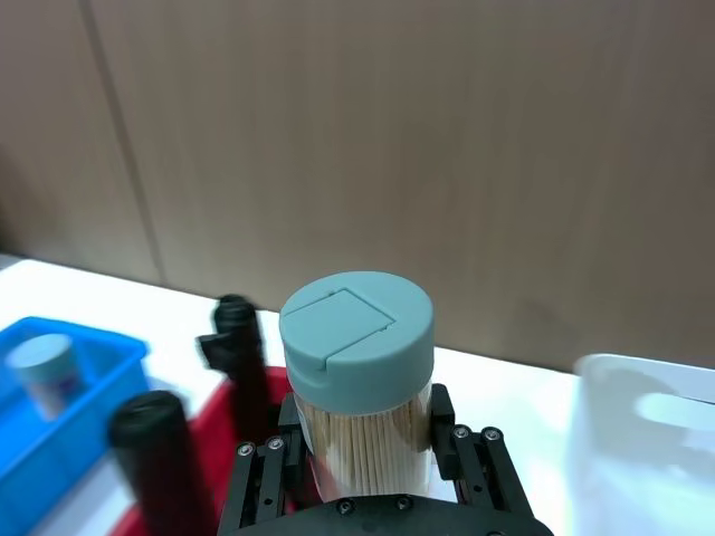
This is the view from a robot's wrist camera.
Looking through the camera, the spot at <32, 276> is about 0.726 m away.
The distance from the camera to the spot at <568, 328> exceeds that to the spot at <679, 286> by 0.063 m.
The spot at <679, 286> and the spot at <296, 149> are 0.409 m apart.
The spot at <63, 287> lies at roughly 0.696 m from the camera.
The spot at <647, 376> sits 0.345 m from the camera.
The estimated depth of the spot at <478, 185> from the camera is 0.437 m.
From the viewpoint of this photo, the spot at <296, 149> is 0.490 m away.
